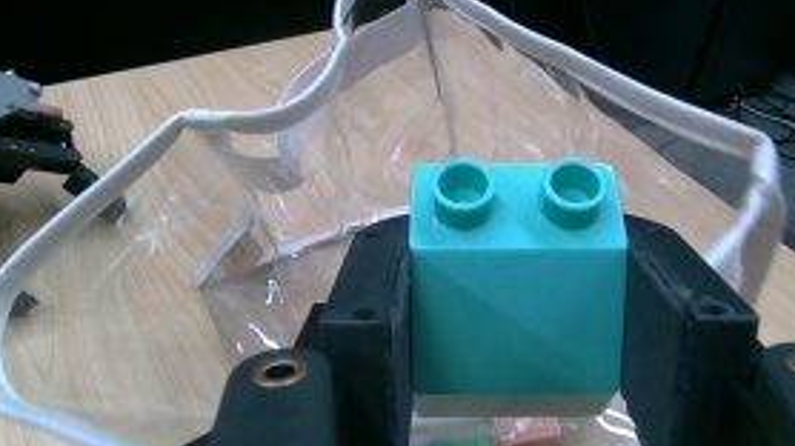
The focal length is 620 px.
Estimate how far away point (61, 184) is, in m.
0.444
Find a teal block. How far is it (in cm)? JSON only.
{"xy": [516, 224], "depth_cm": 9.4}
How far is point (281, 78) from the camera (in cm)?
57.7
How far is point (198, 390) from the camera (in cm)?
33.6
